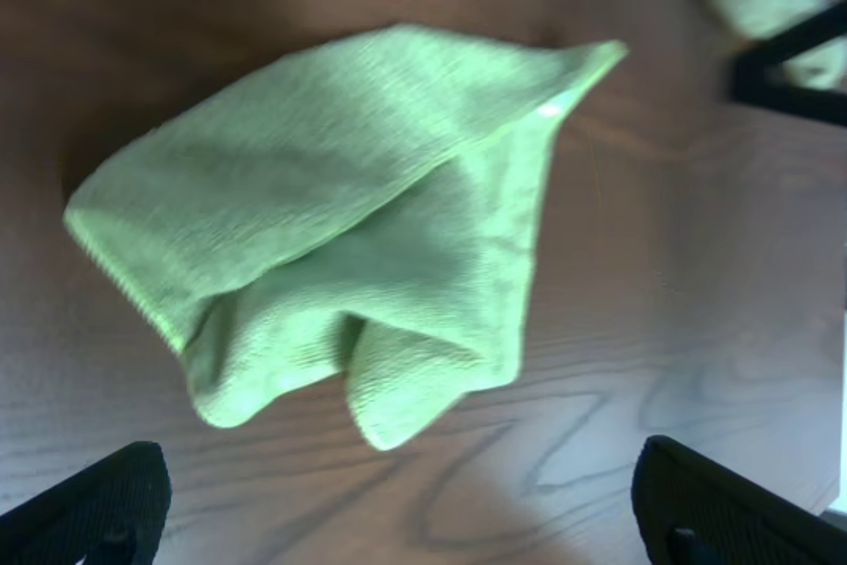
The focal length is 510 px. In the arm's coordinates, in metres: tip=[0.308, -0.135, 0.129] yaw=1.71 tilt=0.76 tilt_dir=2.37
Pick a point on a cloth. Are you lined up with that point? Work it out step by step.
Cloth: pixel (309, 225)
Spot straight below the gripper: (199, 366)
Error right in the picture ≈ 0.035 m
Error up in the picture ≈ 0.054 m
Picture right, in the arm's axes = (cos(yaw), sin(yaw)) = (cos(1.71), sin(1.71)) = (-0.139, 0.990)
Picture up, in the arm's axes = (-sin(yaw), cos(yaw)) = (-0.990, -0.139)
Move = error right * picture right + error up * picture up = 0.035 * (-0.139, 0.990) + 0.054 * (-0.990, -0.139) = (-0.058, 0.027) m
Goal = tip + move = (0.308, -0.135) + (-0.058, 0.027) = (0.250, -0.108) m
Distance to move = sqrt((-0.058)^2 + 0.027^2) = 0.064 m
Lined up (within 0.02 m)? 0.064 >= 0.02, so no
